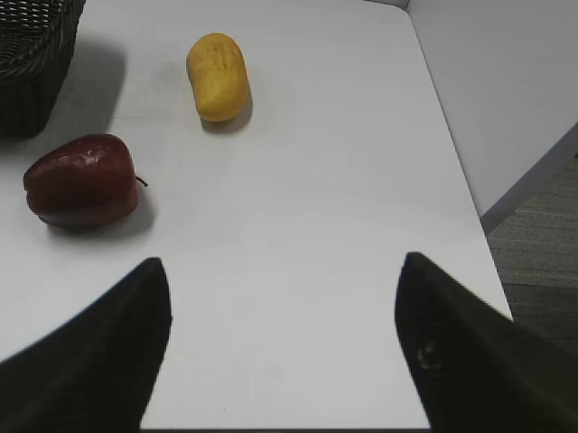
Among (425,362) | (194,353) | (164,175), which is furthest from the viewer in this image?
(164,175)

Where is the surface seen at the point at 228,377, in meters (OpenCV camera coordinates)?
(-0.046, 0.130, 0.326)

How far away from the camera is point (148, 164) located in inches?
17.47

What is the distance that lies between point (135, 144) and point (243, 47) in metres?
0.219

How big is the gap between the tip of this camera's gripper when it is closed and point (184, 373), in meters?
0.239

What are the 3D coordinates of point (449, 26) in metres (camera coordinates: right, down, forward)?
(0.206, -0.226, 0.580)

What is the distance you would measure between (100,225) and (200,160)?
0.120 m

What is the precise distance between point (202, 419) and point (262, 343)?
2.64 inches

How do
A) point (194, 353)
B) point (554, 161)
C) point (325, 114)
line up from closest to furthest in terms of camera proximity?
point (194, 353) < point (554, 161) < point (325, 114)

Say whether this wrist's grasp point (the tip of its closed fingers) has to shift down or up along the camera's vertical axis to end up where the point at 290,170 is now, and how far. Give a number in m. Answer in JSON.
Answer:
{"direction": "up", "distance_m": 0.057}

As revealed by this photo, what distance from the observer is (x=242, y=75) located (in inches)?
18.93

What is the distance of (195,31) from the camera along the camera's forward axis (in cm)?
59.5

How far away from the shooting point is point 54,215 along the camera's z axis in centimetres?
35.3

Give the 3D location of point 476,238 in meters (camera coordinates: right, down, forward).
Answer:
(0.183, 0.038, 0.440)

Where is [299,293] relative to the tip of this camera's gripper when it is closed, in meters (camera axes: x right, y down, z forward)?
(0.008, 0.054, 0.254)

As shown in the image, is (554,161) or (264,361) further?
(554,161)

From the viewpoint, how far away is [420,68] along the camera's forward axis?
24.22 inches

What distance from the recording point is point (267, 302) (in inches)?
14.42

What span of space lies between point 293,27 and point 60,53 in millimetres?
330

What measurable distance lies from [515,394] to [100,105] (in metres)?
0.500

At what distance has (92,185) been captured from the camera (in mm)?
349

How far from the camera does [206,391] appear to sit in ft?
1.042

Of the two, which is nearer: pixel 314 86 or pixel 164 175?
pixel 164 175

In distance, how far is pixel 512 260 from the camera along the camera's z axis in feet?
4.617

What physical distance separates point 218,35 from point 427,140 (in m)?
0.271

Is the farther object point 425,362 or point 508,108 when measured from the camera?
point 508,108

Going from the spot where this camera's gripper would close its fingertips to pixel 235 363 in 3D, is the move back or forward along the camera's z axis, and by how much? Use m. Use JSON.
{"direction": "forward", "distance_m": 0.212}
